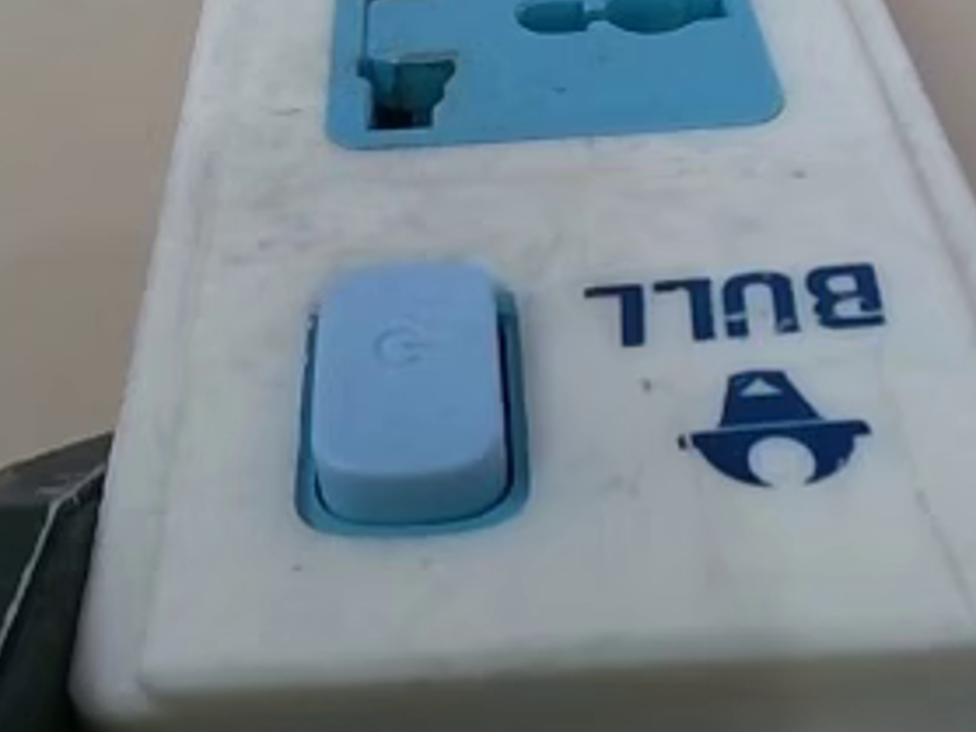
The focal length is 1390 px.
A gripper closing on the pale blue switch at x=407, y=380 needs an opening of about 10 millimetres.
